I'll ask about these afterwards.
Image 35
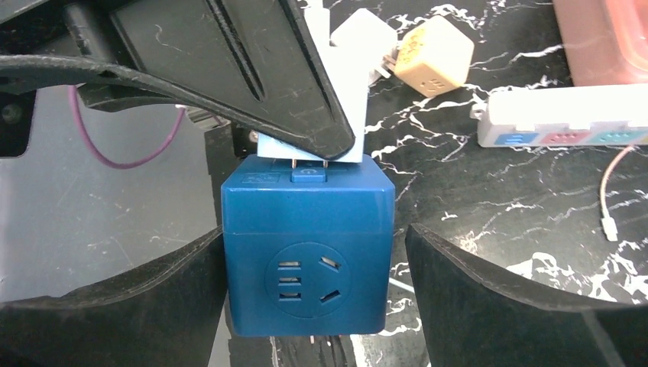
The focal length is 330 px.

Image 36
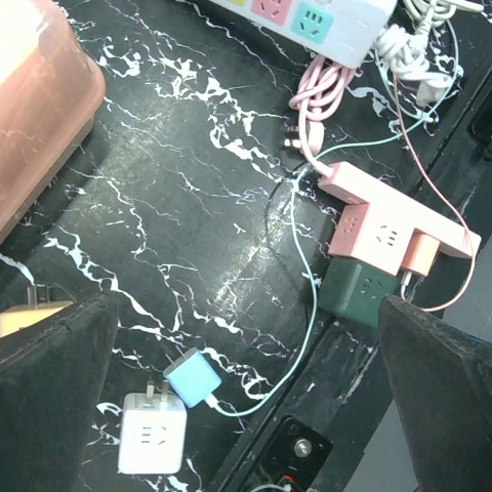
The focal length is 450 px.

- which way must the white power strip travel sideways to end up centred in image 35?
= left
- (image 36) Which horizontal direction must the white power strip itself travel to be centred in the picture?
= left
